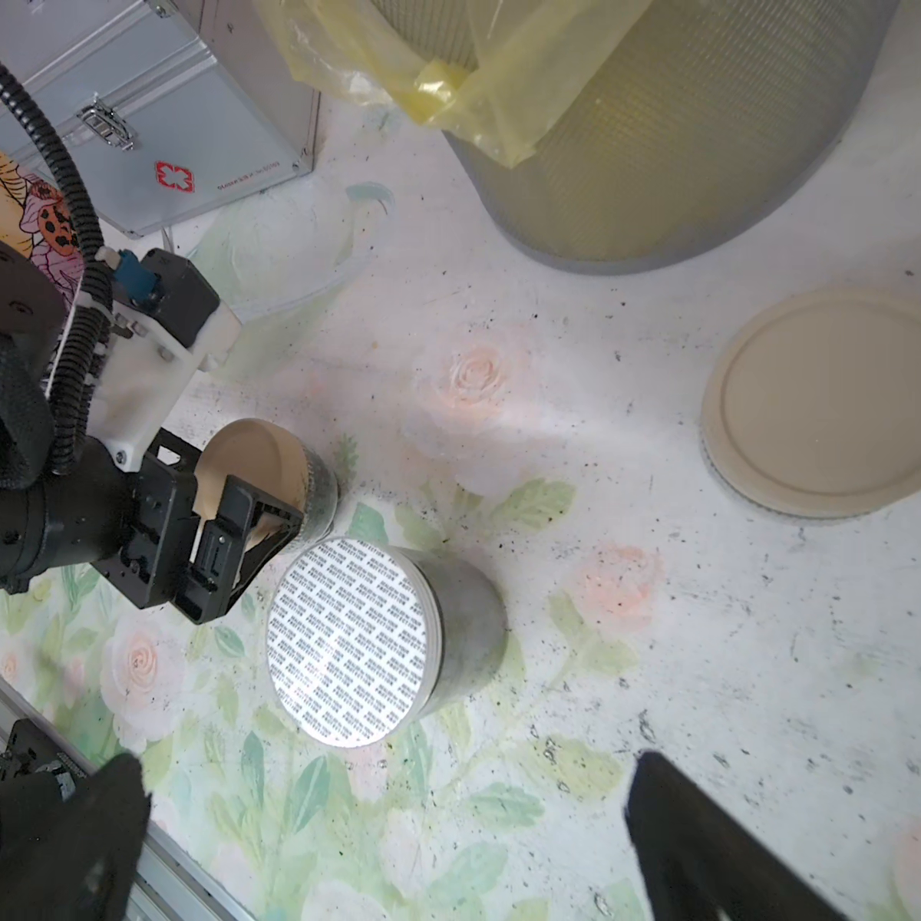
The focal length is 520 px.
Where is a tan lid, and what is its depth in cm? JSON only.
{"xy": [841, 391], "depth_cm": 19.5}
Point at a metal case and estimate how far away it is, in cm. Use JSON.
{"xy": [181, 113], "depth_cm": 41.4}
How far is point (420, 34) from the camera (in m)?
0.169
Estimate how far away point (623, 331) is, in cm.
30.4
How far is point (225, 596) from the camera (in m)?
0.260
